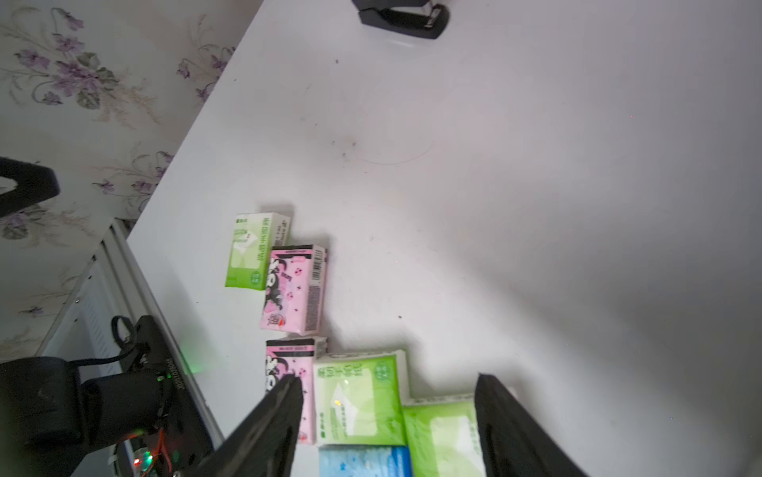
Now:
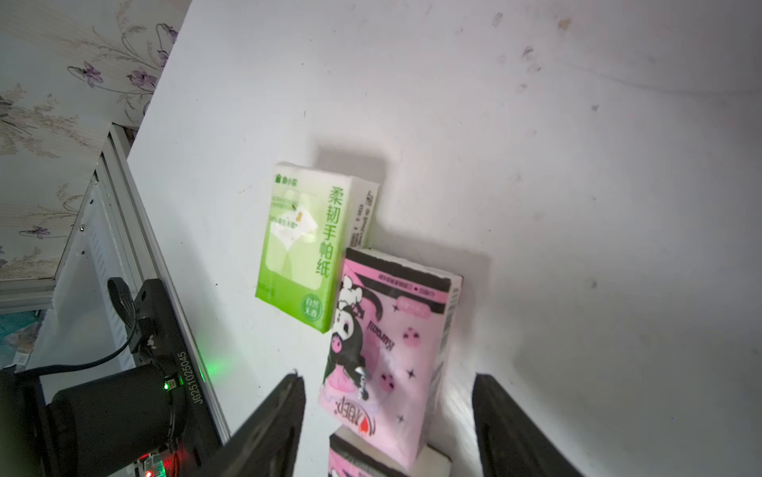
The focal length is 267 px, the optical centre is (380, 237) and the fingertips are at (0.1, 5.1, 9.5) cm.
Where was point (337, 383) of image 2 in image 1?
[268, 309]
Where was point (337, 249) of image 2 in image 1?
[267, 246]
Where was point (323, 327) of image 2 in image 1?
[262, 287]
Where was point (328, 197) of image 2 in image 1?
[261, 223]
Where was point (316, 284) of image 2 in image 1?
[257, 265]
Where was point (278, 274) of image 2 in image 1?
[237, 267]
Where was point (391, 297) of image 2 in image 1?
[290, 258]
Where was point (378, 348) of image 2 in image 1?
[285, 282]
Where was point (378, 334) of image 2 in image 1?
[285, 276]
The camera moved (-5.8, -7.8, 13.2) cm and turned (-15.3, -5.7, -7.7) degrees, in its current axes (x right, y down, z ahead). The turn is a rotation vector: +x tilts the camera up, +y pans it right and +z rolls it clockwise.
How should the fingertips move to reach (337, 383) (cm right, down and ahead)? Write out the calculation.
In image 1: (268, 309)
Lens distortion: small
Corrected for the turn = (268, 309) rotated by (15.3, 5.7, 7.7) degrees = (297, 222)
Disparity in y = 222 - 383 = -161 px
Pixels from centre = 222 - 237 = -15 px
Depth = (focal length * move down - pixels from centre * move ahead) / disparity = (267 * (-7.8) - (-15) * 13.2) / (-161) = (-2082.6 - (-198)) / (-161) = -1884.6 / (-161) = 11.7 cm
Right of the camera: about -1.9 cm
Down from the camera: about 6.0 cm
Offset = (right, down, depth) - fingertips = (-1.9, 6.0, 11.7) - (0.1, 5.1, 9.5) = (-2.0, 0.9, 2.2) cm
If I closed now, would that point be between the fingertips? no
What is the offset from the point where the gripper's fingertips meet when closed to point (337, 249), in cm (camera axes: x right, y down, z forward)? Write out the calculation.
In image 1: (267, 246)
Lens distortion: small
Corrected for the turn = (267, 246) rotated by (15.3, 5.7, 7.7) degrees = (299, 161)
Disparity in y = 161 - 249 = -88 px
Pixels from centre = 161 - 237 = -76 px
Depth = (focal length * move down - pixels from centre * move ahead) / disparity = (267 * (-7.8) - (-76) * 13.2) / (-88) = (-2082.6 - (-1003.2)) / (-88) = -1079.4 / (-88) = 12.3 cm
Right of the camera = (x - centre x) * depth / focal length = (337 - 380) * 12.3 / 267 = -2.0 cm
Down from the camera = (y - centre y) * depth / focal length = (249 - 237) * 12.3 / 267 = 0.6 cm
Offset = (right, down, depth) - fingertips = (-2.0, 0.6, 12.3) - (0.1, 5.1, 9.5) = (-2.1, -4.5, 2.8) cm
If I closed now, would that point be between the fingertips? no
